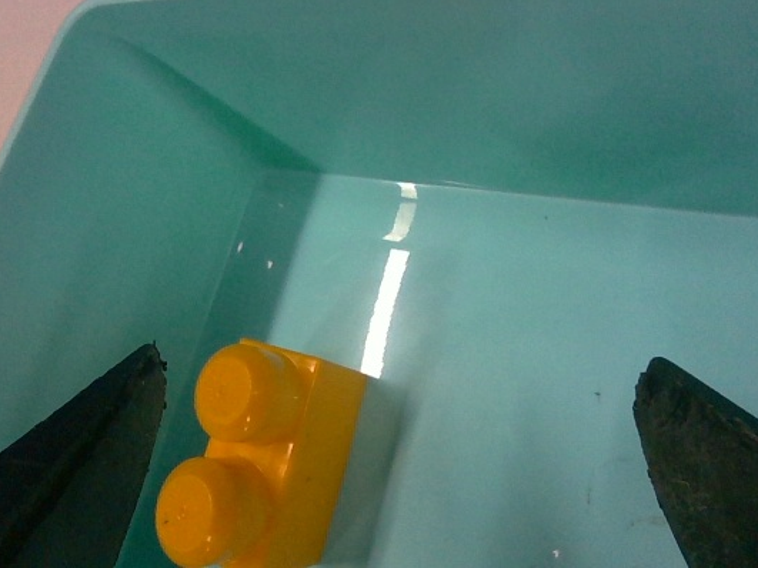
Centering the tool tip on the yellow two-stud brick located at (264, 453) calls for a sideways translation of 3.2cm left.
In the gripper frame, the vertical correction needed to align with the yellow two-stud brick located at (264, 453) is 6.2cm down.
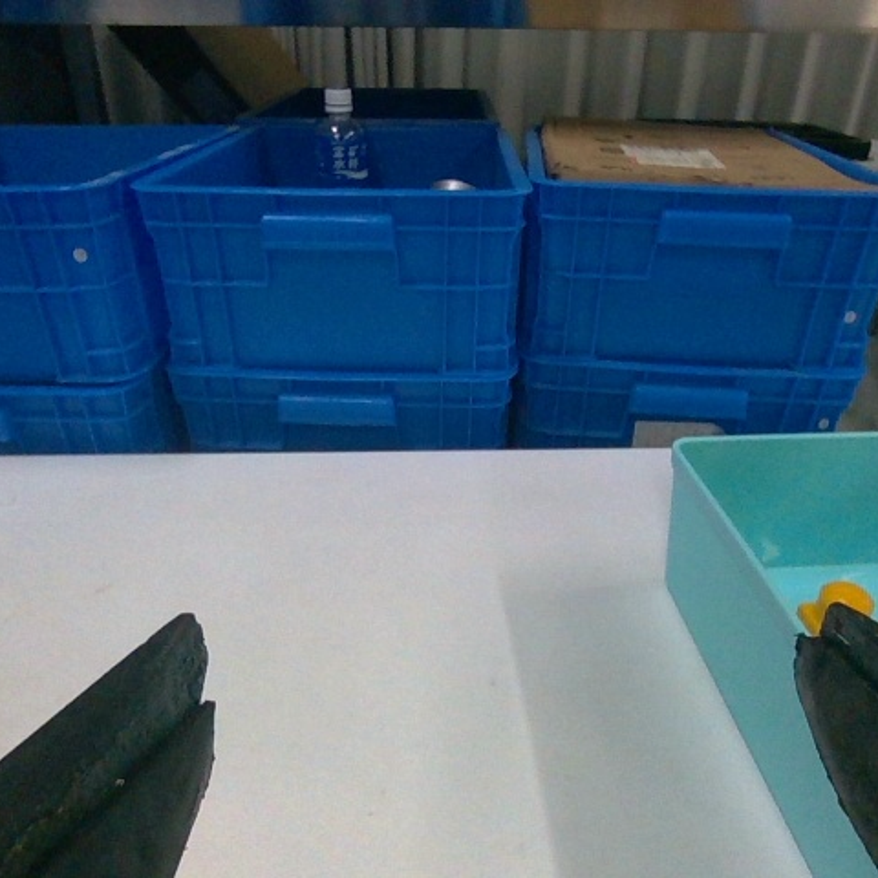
Centering the tool tip on the blue box located at (725, 586) calls for a sideways translation of 13.5cm right.
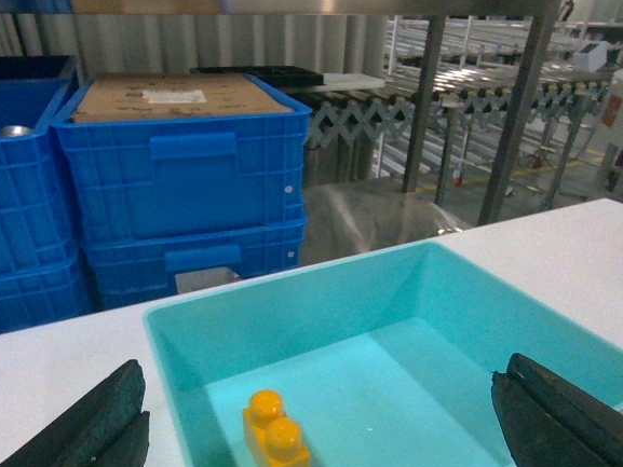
Centering the tool tip on the blue box located at (288, 280) calls for a sideways translation of 0.8cm left.
